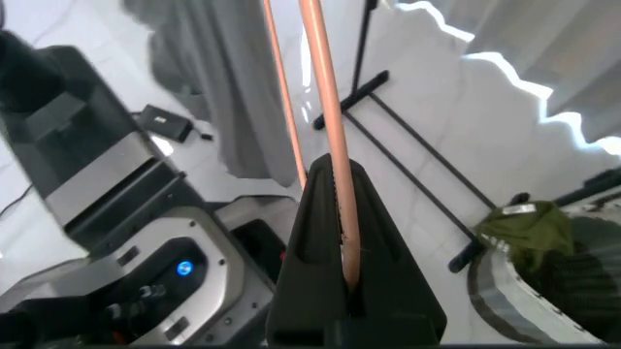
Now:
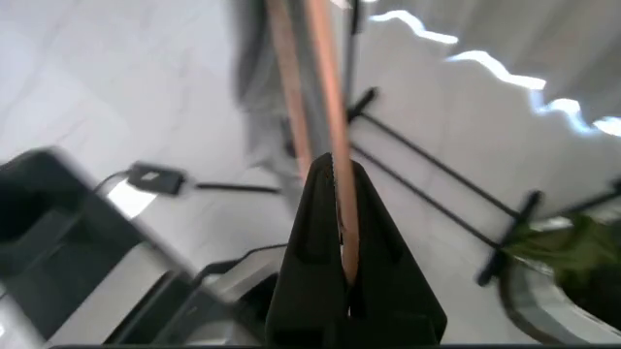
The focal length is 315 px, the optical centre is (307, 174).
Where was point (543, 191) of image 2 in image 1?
[530, 193]
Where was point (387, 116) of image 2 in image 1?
[394, 101]
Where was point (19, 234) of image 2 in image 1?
[36, 108]
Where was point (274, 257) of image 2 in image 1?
[260, 206]
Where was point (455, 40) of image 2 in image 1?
[472, 38]
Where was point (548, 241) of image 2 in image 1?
[511, 222]
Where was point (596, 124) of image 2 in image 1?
[599, 141]
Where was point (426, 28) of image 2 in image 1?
[448, 23]
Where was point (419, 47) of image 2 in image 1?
[437, 40]
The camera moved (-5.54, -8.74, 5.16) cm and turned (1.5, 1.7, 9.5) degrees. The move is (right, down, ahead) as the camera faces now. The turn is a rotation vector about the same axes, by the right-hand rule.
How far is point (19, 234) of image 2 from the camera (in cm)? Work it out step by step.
Match in image 1: (36, 108)
Lens distortion: small
With the camera's turn undone = (36, 108) rotated by (-1.5, -1.7, -9.5) degrees = (14, 162)
Shift in y = 162 - 234 = -72 px
Pixels from centre = 162 - 174 = -12 px
Depth = (focal length × move down - pixels from centre × move ahead) / shift = (315 × (-8.74) - (-12) × 5.16) / (-72) = (-2753.1 - (-61.92)) / (-72) = -2691.18 / (-72) = 37.4 cm
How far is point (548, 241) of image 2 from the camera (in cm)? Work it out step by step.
Match in image 1: (511, 222)
Lens distortion: small
With the camera's turn undone = (511, 222) rotated by (-1.5, -1.7, -9.5) degrees = (504, 196)
Shift in y = 196 - 241 = -45 px
Pixels from centre = 196 - 174 = 22 px
Depth = (focal length × move down - pixels from centre × move ahead) / shift = (315 × (-8.74) - 22 × 5.16) / (-45) = (-2753.1 - 113.52) / (-45) = -2866.62 / (-45) = 63.7 cm
